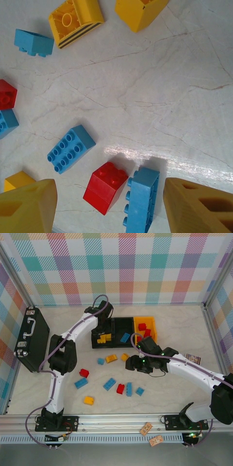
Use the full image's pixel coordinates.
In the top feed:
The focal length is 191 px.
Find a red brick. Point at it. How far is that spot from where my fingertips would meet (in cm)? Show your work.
Where the fingertips would meet: pixel (109, 189), depth ≈ 9.3 cm
Red brick: pixel (105, 187), depth ≈ 19.7 cm
Forward = object depth − fingertip depth = 19.7 − 9.3 = 10.4 cm
Right of the fingertips ≈ -0.2 cm
Down from the fingertips ≈ 3.7 cm
Total distance = √(forward² + right² + down²) = √(10.4² + (-0.2)² + 3.7²) = 11.0 cm
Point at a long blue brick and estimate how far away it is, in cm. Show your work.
Position in the image: (70, 148)
Edges: (61, 140), (78, 159)
Apparent span = √((78 − 61)² + (159 − 140)²) = 25 px
Actual span ≈ 3.1 cm
Distance = focal length × actual span / apparent span = 191 × 3.1 / 25 = 23.7 cm
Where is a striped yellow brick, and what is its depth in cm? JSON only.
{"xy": [75, 20], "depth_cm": 19.3}
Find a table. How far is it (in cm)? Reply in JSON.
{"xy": [186, 72], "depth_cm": 16.8}
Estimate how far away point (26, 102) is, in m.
0.284
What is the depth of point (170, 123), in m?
0.183
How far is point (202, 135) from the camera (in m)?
0.171
